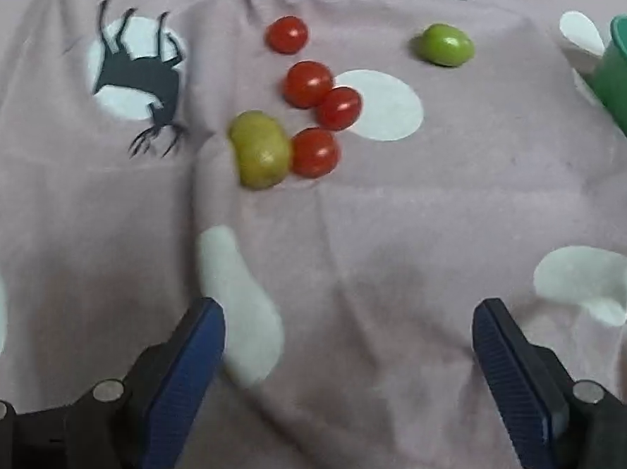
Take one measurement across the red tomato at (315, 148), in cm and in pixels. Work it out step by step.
Physical span ≈ 2.8 cm
Edges: (315, 127), (316, 177)
Apparent span = √((316 - 315)² + (177 - 127)²) = 50 px
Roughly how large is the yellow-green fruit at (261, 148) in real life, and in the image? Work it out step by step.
Physical span ≈ 4.1 cm
Edges: (252, 111), (271, 186)
Apparent span = √((271 - 252)² + (186 - 111)²) = 77 px
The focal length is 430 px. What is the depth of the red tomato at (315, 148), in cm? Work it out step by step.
Depth = focal length × physical span / apparent span = 430 × 2.8 / 50 = 24.1 cm
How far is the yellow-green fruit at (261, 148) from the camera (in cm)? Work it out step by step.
Depth = focal length × physical span / apparent span = 430 × 4.1 / 77 = 22.9 cm
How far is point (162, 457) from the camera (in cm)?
6.6
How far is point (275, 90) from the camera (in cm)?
28.1
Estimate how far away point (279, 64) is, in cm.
29.9
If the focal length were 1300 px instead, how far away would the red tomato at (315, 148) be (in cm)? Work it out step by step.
Depth = focal length × physical span / apparent span = 1300 × 2.8 / 50 = 72.8 cm
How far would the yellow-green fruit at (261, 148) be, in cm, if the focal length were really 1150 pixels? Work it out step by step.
Depth = focal length × physical span / apparent span = 1150 × 4.1 / 77 = 61.2 cm
